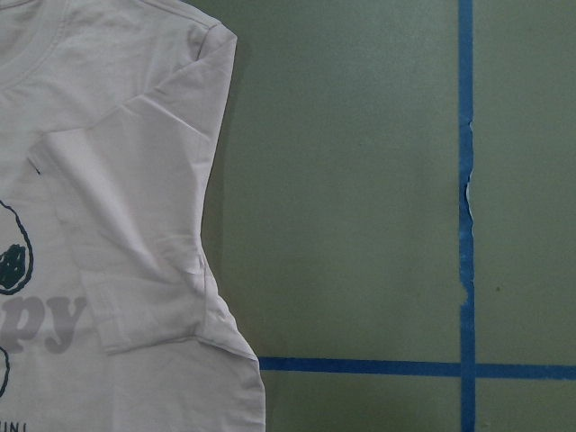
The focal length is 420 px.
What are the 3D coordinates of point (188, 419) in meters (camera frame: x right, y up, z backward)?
(-0.075, -0.153, -0.310)

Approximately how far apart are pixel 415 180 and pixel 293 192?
3.52 inches

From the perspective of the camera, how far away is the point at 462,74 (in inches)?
12.01

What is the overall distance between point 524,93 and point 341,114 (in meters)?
0.132

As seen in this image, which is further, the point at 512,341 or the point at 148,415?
the point at 148,415

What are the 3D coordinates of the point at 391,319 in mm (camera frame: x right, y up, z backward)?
(74, -76, -301)

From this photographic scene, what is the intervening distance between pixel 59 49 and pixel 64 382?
0.869 ft

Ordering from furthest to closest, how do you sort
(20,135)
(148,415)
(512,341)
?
(20,135) → (148,415) → (512,341)

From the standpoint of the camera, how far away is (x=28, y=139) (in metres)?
0.336

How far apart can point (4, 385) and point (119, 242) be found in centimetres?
14.7

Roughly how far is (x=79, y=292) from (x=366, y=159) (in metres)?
0.243

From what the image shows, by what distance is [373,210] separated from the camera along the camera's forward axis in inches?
12.06

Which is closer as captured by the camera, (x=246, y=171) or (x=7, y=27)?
(x=246, y=171)

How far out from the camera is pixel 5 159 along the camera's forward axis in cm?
33.7

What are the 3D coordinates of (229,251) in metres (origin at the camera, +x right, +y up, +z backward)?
(-0.046, -0.028, -0.316)

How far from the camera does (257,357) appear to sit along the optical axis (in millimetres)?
309

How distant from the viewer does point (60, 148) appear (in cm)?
33.2

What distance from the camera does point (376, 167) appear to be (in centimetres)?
30.8

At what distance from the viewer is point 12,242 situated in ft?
1.091

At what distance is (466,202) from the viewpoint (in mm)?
300

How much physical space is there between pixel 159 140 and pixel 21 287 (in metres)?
0.161

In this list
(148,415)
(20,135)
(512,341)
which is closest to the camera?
(512,341)
